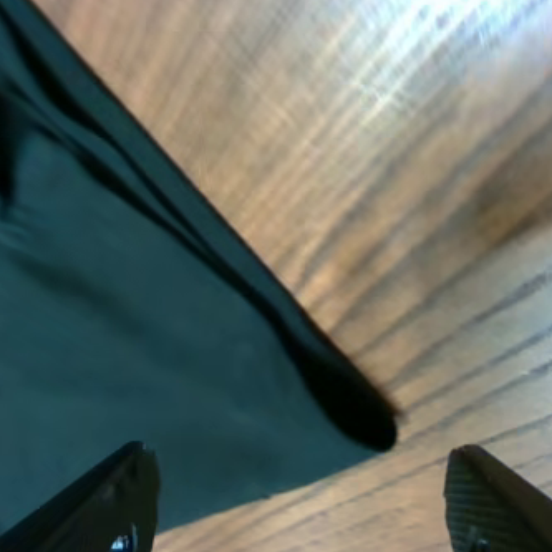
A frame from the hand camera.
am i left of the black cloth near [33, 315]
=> no
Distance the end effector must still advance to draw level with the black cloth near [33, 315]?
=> roughly 10.7 centimeters
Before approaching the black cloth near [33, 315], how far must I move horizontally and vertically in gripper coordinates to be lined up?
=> left: 10.2 centimeters / down: 2.8 centimeters
